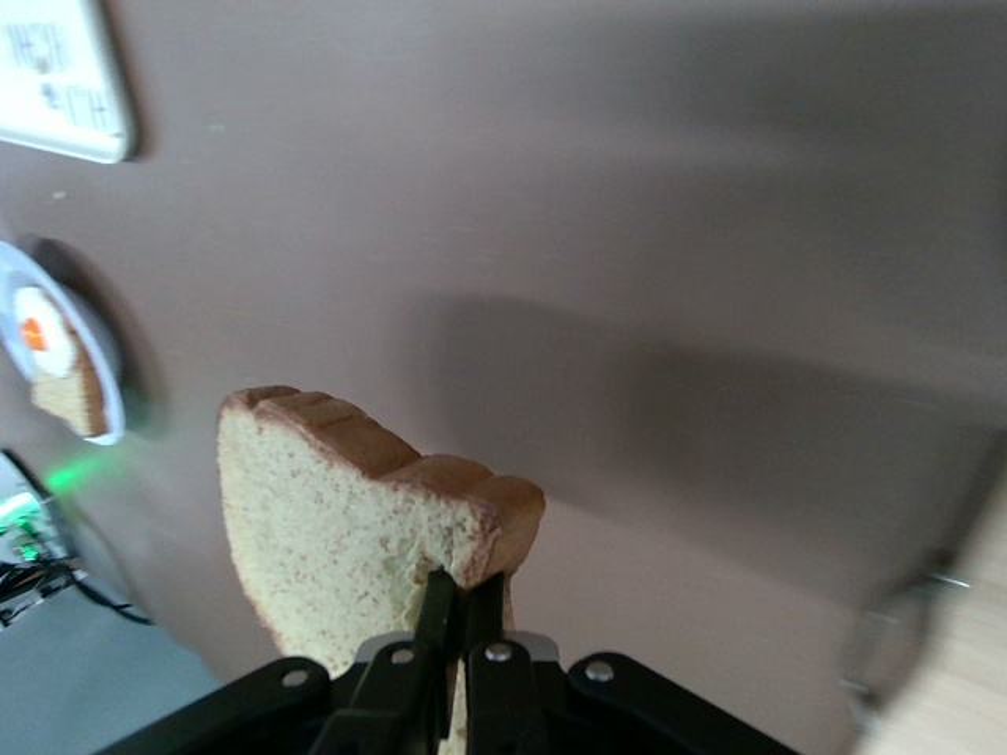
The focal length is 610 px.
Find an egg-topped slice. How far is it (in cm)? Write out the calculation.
Location: (43, 326)
Edge pixels: (23, 289), (66, 374)
Size in pixels = √((66 - 23)² + (374 - 289)²) = 95 px
True size ≈ 8.8 cm
Distance = focal length · true size / size in pixels = 610 · 8.8 / 95 = 56.5 cm
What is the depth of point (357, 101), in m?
0.300
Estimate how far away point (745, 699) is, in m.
0.338
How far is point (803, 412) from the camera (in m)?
0.249
